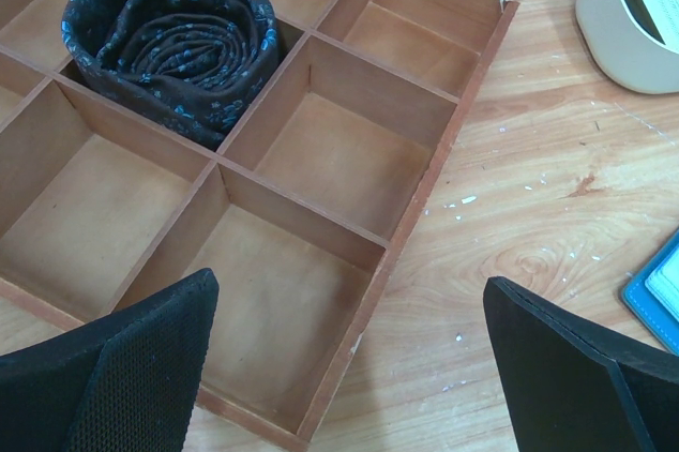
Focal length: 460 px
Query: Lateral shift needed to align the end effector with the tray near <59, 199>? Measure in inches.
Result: Left: 5.8 in.
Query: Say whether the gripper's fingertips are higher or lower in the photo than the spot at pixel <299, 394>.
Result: Higher.
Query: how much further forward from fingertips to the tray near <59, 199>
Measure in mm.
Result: 74 mm.
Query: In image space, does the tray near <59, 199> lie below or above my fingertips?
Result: Above.
